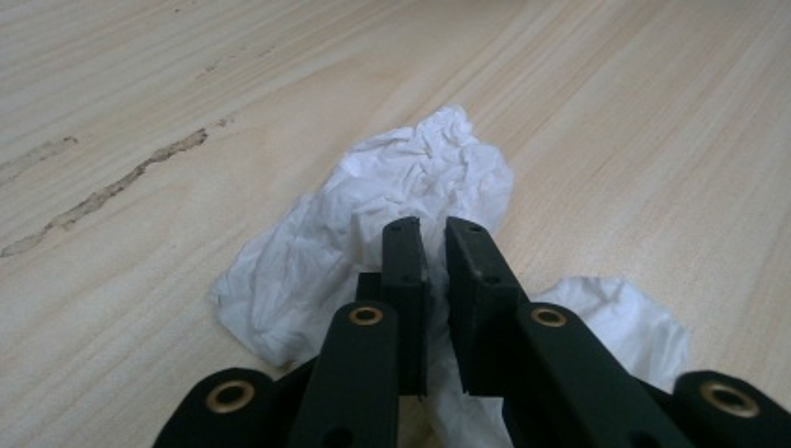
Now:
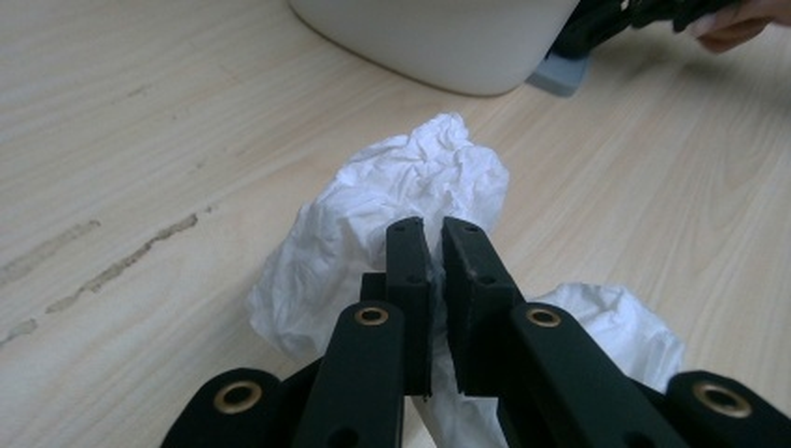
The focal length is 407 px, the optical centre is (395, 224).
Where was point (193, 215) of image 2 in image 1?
[201, 130]
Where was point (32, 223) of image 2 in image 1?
out of view
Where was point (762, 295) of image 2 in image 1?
out of view
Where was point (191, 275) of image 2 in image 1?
[198, 208]
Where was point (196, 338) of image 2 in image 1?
[205, 294]
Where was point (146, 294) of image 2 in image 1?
[137, 232]
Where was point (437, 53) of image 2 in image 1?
out of view
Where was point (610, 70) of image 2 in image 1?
out of view
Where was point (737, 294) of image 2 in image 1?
out of view
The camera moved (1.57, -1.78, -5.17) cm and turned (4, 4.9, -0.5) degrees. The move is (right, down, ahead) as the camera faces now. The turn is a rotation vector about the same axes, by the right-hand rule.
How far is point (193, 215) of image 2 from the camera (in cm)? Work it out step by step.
Match in image 1: (201, 130)
Lens distortion: small
With the camera's turn undone = (201, 130) rotated by (-4, -4.9, 0.5) degrees = (160, 154)
Parallax in y = 154 - 215 = -61 px
Pixels from centre = 154 - 224 = -70 px
Depth = (focal length × move down - pixels from centre × move ahead) / parallax = (407 × (-1.78) - (-70) × (-5.17)) / (-61) = (-724.46 - 361.9) / (-61) = -1086.36 / (-61) = 17.8 cm
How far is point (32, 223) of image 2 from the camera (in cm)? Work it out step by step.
Match in image 1: out of view, so can't triangulate
Depth by eye ≈ 16.2 cm
